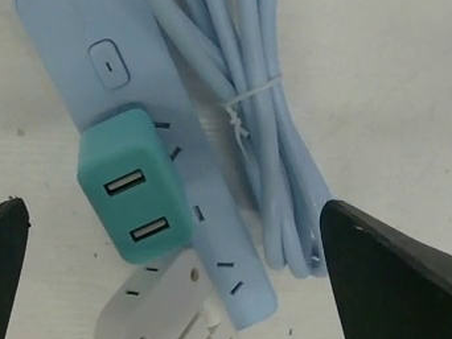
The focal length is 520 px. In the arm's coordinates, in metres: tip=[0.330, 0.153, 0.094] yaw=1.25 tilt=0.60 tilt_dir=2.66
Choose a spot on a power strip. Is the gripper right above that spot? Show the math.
Power strip: pixel (95, 36)
Spot straight below the gripper: (169, 196)
Error right in the image ≈ -0.023 m
Error up in the image ≈ 0.046 m
Image right, in the arm's axes = (cos(yaw), sin(yaw)) = (cos(1.25), sin(1.25)) = (0.315, 0.949)
Image up, in the arm's axes = (-sin(yaw), cos(yaw)) = (-0.949, 0.315)
Move = error right × image right + error up × image up = -0.023 × (0.315, 0.949) + 0.046 × (-0.949, 0.315) = (-0.051, -0.007) m
Target = tip + move = (0.330, 0.153) + (-0.051, -0.007) = (0.279, 0.146) m
Distance to move = √((-0.051)² + (-0.007)²) = 0.051 m
Lined up (within 0.02 m)? 0.051 ≥ 0.02, so no
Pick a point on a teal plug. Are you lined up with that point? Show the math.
Teal plug: pixel (128, 176)
Spot straight below the gripper: (169, 196)
Error right in the image ≈ -0.013 m
Error up in the image ≈ 0.006 m
Image right, in the arm's axes = (cos(yaw), sin(yaw)) = (cos(1.25), sin(1.25)) = (0.315, 0.949)
Image up, in the arm's axes = (-sin(yaw), cos(yaw)) = (-0.949, 0.315)
Move = error right × image right + error up × image up = -0.013 × (0.315, 0.949) + 0.006 × (-0.949, 0.315) = (-0.010, -0.010) m
Target = tip + move = (0.330, 0.153) + (-0.010, -0.010) = (0.320, 0.143) m
Distance to move = √((-0.010)² + (-0.010)²) = 0.014 m
Lined up (within 0.02 m)? 0.014 < 0.02, so yes
